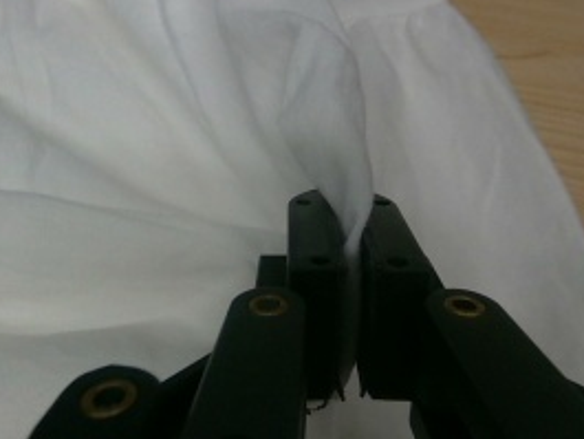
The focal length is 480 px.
range delta the point at 25,73 minus the dress at 351,204 = 3.2 inches
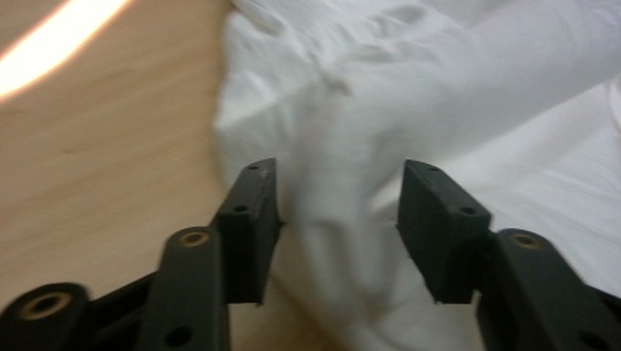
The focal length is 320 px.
range delta the point at 204,32 minus the point at 119,101 = 1.5 inches
